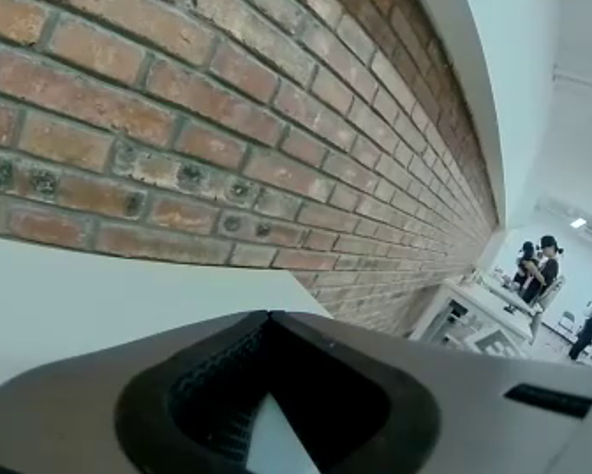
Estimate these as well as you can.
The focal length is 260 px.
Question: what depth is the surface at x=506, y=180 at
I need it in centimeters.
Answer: approximately 140.2 cm

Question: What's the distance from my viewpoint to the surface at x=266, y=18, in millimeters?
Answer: approximately 297 mm

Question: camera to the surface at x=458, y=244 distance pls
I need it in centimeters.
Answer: approximately 186.7 cm

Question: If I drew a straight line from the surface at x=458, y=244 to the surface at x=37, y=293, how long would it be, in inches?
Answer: approximately 87.0 in

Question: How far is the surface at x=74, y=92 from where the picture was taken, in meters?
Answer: approximately 0.209 m

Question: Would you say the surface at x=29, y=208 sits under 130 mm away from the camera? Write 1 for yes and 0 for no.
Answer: 0

